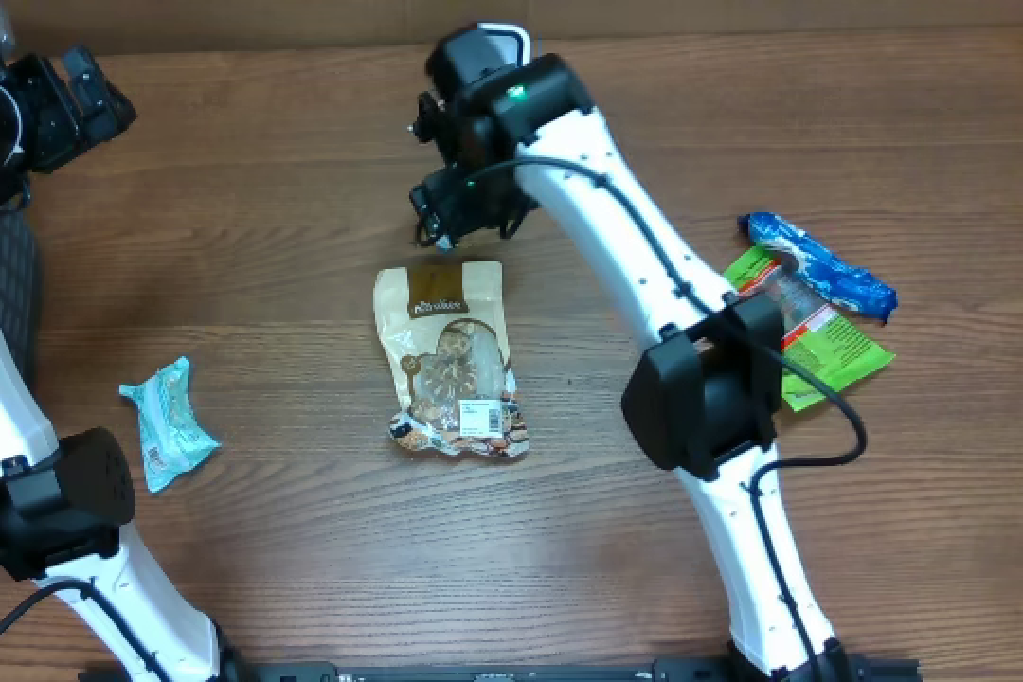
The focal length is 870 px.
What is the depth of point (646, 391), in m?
0.57
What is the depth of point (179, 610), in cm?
65.6
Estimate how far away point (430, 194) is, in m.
0.79
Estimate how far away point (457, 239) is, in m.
0.79
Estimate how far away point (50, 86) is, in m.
0.58
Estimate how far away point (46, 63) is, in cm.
58.5
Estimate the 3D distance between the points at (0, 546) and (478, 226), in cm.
47.4
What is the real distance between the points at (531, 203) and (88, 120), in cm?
39.7
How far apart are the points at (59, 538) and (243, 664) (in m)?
0.27
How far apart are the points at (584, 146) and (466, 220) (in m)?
0.20
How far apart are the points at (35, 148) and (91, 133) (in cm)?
3.9
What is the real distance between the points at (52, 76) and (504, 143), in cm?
31.6
